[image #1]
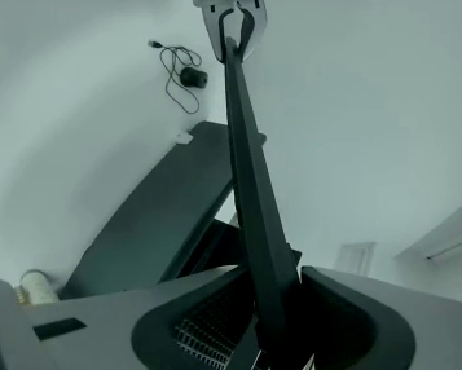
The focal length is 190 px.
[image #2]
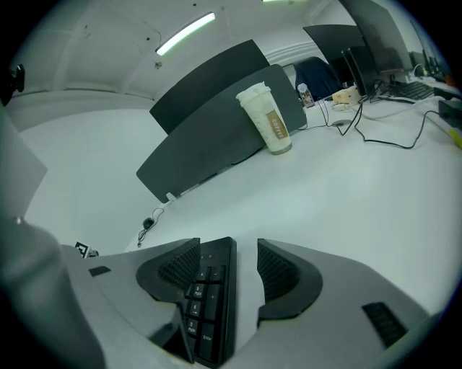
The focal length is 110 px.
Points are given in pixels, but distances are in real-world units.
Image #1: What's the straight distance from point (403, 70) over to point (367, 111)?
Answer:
13.9 inches
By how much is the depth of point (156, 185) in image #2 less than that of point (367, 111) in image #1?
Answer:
19.4 inches
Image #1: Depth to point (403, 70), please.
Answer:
27.0 inches
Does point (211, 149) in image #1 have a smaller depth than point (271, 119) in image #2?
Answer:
no
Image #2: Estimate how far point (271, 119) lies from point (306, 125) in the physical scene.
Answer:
9.4 inches
